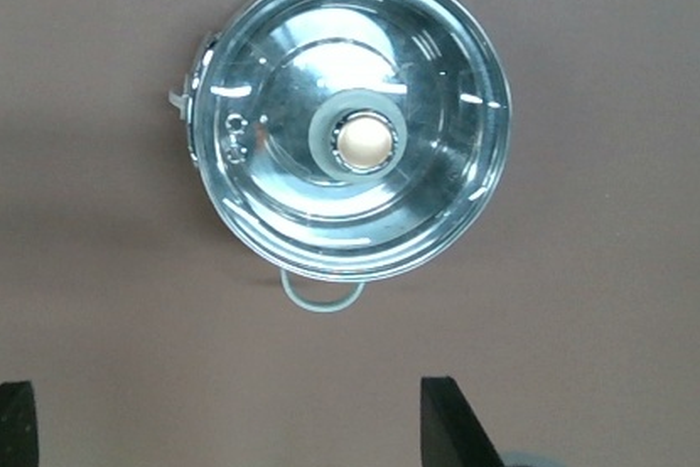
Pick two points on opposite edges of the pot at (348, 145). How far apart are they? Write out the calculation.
Actual size ≈ 24.4 cm
Opposite edges: (223, 220), (479, 26)
Apparent size = √((479 - 223)² + (220 - 26)²) = 321 px
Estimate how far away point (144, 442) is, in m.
0.68
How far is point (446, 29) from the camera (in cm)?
49.3
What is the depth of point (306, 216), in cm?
57.0
